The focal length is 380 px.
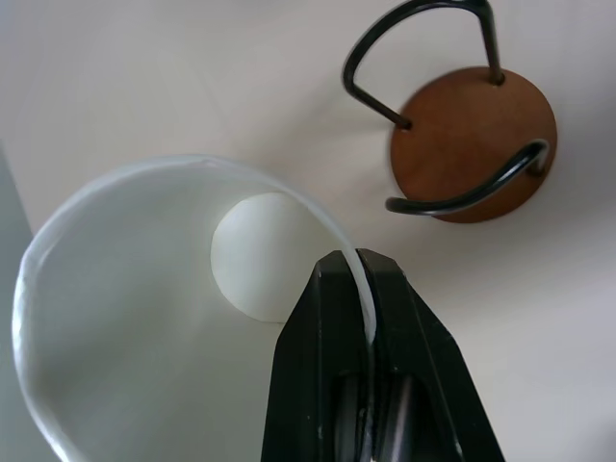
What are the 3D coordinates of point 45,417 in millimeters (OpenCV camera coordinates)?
(-49, 35, 70)

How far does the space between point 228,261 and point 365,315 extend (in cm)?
7.8

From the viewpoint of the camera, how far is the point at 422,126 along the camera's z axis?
0.232 meters

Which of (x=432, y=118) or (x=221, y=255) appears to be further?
(x=432, y=118)

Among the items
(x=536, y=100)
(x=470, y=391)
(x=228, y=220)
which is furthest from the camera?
(x=536, y=100)

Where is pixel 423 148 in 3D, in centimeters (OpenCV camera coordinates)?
(7.1, -5.2, 23.2)

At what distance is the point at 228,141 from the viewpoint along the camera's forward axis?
0.319 meters

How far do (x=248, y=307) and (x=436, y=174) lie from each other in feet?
0.481

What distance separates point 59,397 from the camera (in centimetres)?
7.3

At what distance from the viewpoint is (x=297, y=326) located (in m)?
0.067

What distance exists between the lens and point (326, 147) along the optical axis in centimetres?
26.8

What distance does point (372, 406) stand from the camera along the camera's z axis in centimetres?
6.3

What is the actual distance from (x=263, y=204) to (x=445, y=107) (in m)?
0.152

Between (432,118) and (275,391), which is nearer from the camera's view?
(275,391)

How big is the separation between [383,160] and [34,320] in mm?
216

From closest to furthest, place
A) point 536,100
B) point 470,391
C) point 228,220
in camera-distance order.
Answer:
1. point 470,391
2. point 228,220
3. point 536,100

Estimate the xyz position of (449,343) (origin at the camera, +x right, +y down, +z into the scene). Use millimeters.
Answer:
(24, 19, 64)

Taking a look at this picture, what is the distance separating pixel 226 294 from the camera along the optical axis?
14.2 centimetres

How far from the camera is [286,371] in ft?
0.204

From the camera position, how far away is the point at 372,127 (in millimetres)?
250

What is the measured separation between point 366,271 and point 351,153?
196 millimetres
